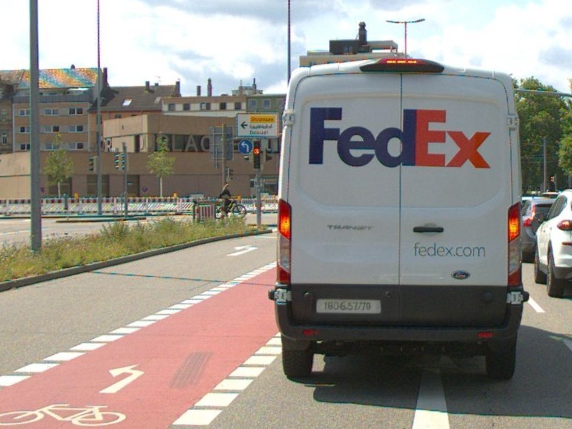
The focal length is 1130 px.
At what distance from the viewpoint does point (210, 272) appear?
2266 centimetres

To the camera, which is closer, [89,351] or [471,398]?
[471,398]

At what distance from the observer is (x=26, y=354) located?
11.3 metres

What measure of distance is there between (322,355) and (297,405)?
4.21 feet

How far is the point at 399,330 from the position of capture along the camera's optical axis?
28.3 feet

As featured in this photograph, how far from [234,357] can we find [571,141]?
43.3 meters

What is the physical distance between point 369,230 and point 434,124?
3.02 ft

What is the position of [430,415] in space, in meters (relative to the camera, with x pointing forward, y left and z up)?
(7.98, -1.03, -1.36)

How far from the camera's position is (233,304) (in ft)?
53.4

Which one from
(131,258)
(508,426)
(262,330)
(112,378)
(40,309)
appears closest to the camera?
(508,426)

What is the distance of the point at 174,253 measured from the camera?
28.8m

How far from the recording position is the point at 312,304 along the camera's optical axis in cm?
866

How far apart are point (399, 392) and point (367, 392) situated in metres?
0.26

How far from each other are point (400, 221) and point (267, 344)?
3739 mm

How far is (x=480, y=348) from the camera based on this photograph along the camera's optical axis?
374 inches

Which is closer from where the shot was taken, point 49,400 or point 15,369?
point 49,400

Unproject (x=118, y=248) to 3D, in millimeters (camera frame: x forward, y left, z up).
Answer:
(25174, 3583, -699)

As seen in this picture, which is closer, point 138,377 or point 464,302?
point 464,302

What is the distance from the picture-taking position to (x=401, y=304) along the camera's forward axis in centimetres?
852

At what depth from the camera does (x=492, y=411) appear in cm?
817

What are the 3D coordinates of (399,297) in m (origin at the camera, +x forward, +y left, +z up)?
(8.57, -0.86, -0.60)

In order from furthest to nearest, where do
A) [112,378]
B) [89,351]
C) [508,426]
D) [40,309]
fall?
[40,309] > [89,351] > [112,378] > [508,426]

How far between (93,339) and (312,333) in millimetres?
4488
